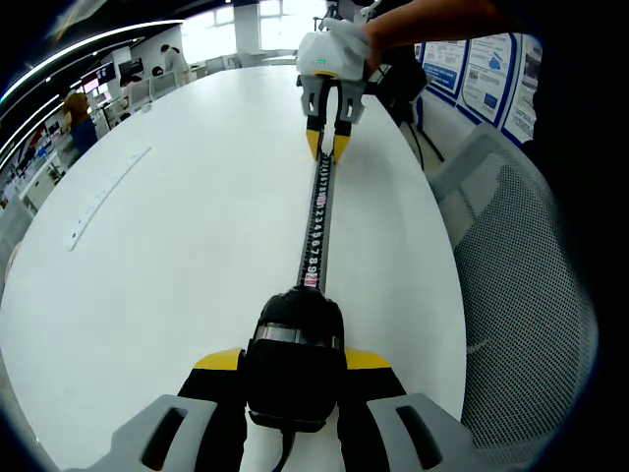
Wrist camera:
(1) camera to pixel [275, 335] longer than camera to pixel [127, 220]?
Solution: no
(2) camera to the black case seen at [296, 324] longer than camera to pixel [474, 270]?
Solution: no
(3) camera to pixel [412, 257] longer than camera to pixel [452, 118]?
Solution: no
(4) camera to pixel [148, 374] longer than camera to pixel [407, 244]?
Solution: no
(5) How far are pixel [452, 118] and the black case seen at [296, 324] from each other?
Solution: 265 cm
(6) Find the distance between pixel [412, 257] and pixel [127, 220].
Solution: 39 cm
